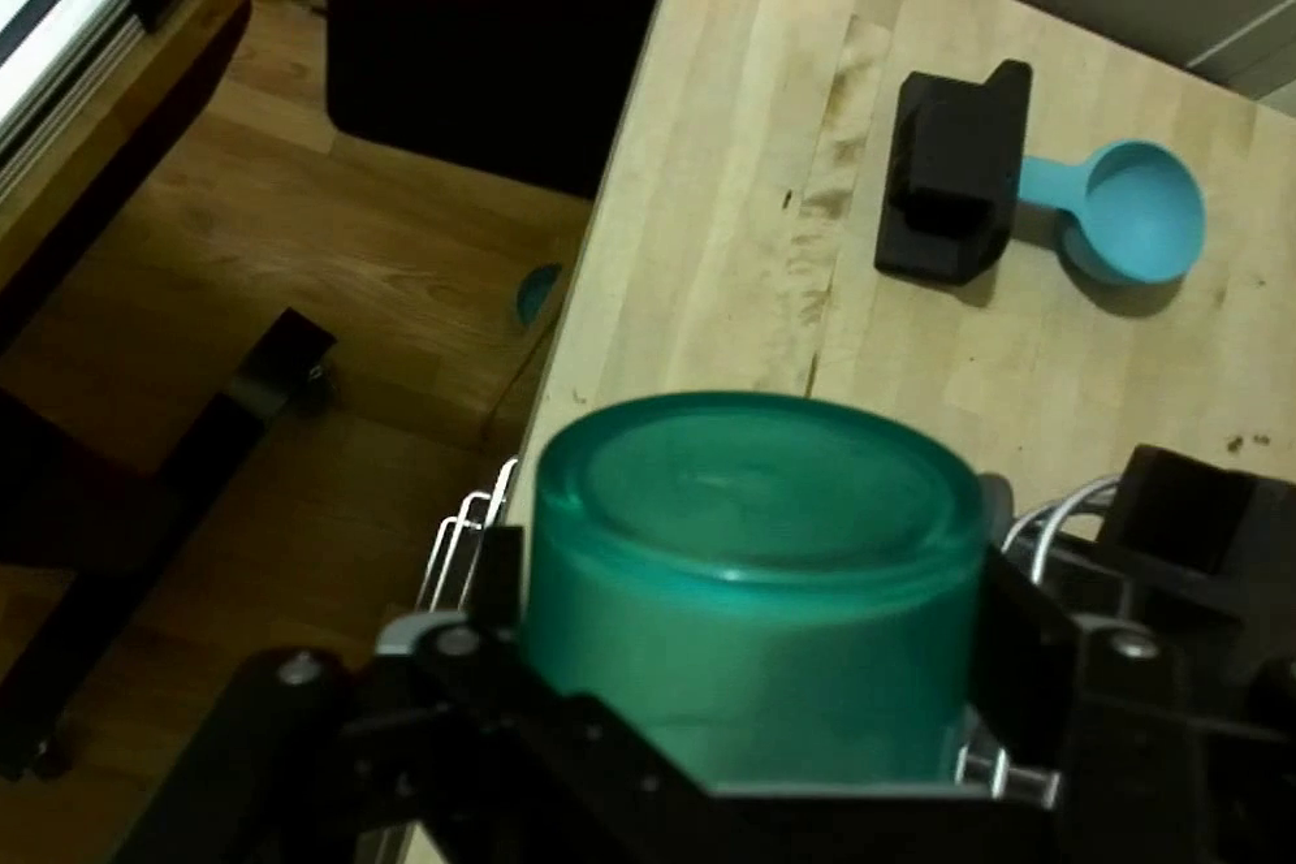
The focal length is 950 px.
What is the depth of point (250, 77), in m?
1.36
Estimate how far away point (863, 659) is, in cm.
13.2
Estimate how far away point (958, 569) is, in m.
0.14
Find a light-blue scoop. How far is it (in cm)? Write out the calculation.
Position in the image: (1140, 215)
Edges: (1054, 227), (1204, 201)
Apparent size = sqrt((1204 - 1054)**2 + (227 - 201)**2) = 152 px
Physical size ~ 7.6 cm
Depth = focal length * physical size / apparent size = 950 * 7.6 / 152 = 47.5 cm
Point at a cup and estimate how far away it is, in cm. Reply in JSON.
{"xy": [748, 677], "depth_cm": 13.2}
